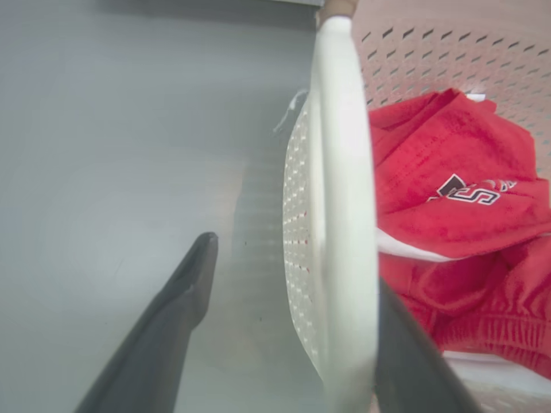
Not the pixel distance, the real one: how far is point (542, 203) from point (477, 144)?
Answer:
approx 0.058 m
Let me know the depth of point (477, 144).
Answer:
0.186 m.
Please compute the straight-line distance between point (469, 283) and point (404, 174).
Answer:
Roughly 0.084 m in a straight line.
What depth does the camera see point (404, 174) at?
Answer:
Maybe 0.187 m.
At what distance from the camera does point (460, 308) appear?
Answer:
It's roughly 0.170 m from the lens.
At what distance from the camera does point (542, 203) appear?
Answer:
Maybe 0.178 m.
